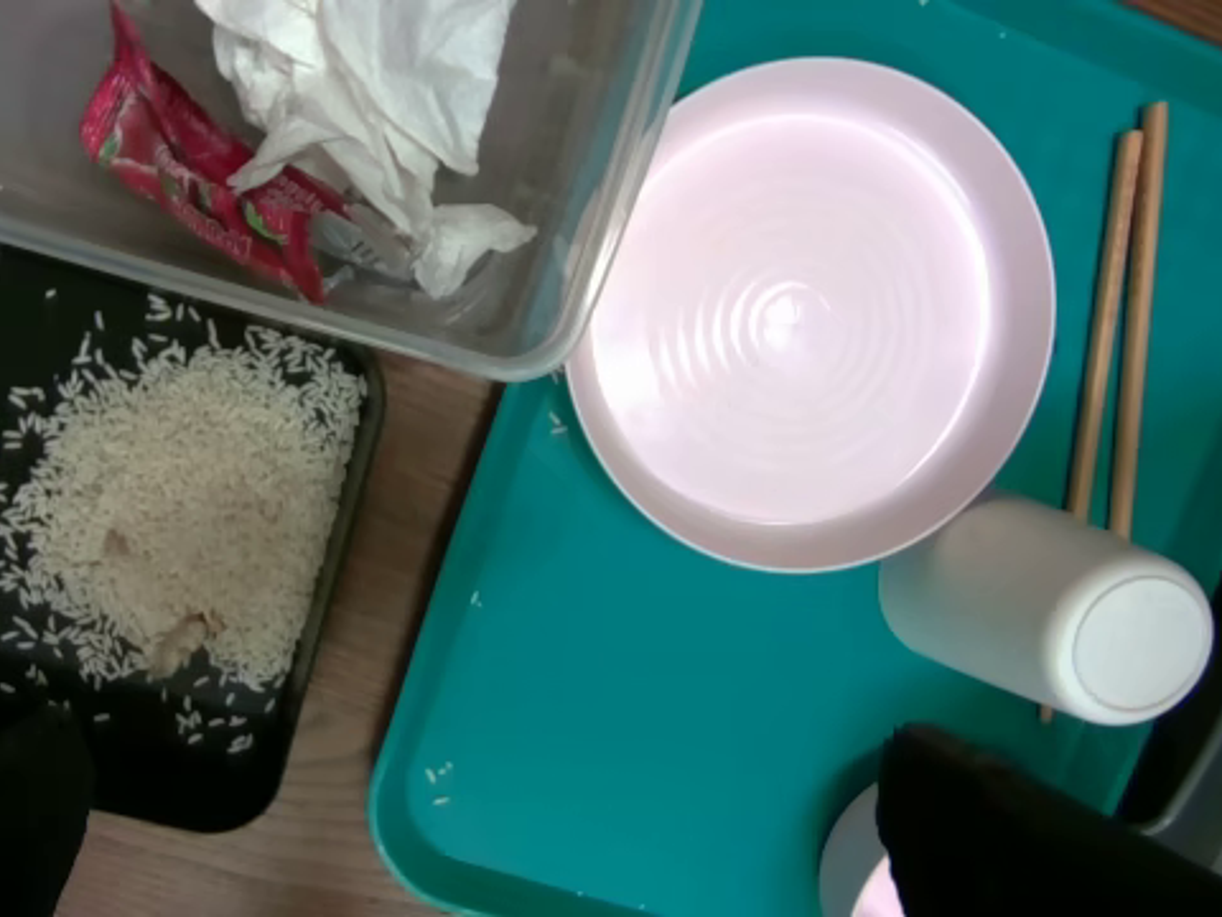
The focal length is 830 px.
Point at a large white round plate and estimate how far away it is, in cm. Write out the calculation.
Location: (810, 355)
Edges: (730, 562), (923, 82)
Size in the image = sqrt((923 - 730)**2 + (562 - 82)**2) = 517 px
Actual size ~ 19.0 cm
Depth = focal length * actual size / size in the image = 830 * 19.0 / 517 = 30.5 cm
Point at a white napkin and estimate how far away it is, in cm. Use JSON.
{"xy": [365, 75], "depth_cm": 24.8}
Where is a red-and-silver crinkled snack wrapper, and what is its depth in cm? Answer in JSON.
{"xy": [148, 131], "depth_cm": 25.5}
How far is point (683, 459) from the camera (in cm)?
32.1
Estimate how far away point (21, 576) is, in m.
0.310
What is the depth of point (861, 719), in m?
0.346
